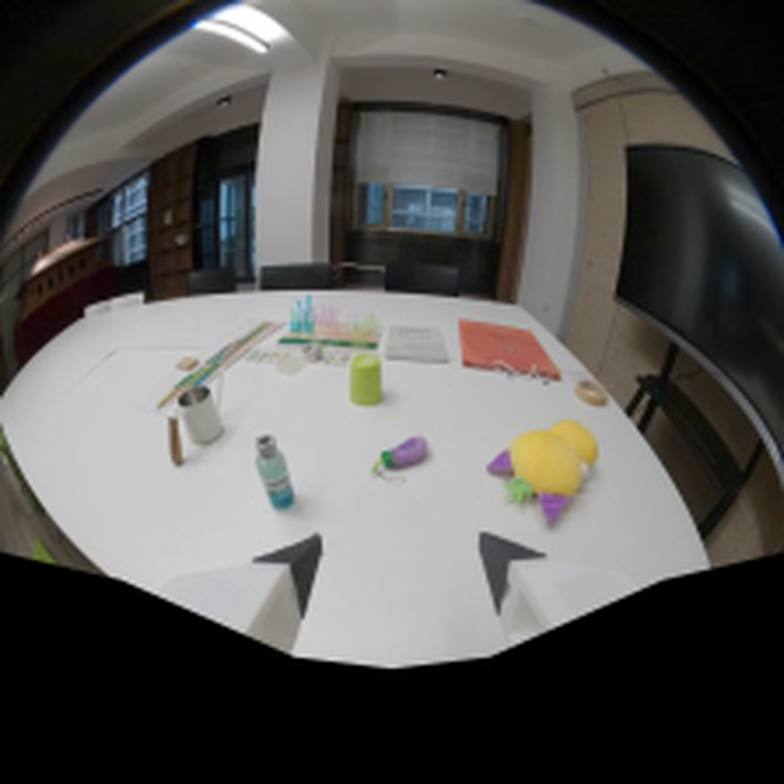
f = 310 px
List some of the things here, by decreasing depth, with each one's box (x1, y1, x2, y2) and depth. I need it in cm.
1. black chair: [186, 270, 234, 294]; 193.2 cm
2. black chair: [385, 262, 458, 298]; 187.0 cm
3. black chair: [259, 262, 329, 290]; 175.0 cm
4. red folder: [458, 318, 560, 382]; 92.2 cm
5. gray notebook: [385, 326, 448, 364]; 91.5 cm
6. tape roll: [574, 382, 609, 406]; 68.4 cm
7. green cup: [350, 354, 382, 406]; 60.1 cm
8. purple eggplant toy: [371, 438, 427, 472]; 48.3 cm
9. metal mug: [178, 385, 224, 444]; 46.4 cm
10. yellow plush toy: [486, 420, 598, 525]; 39.5 cm
11. small blue bottle: [256, 434, 294, 508]; 35.4 cm

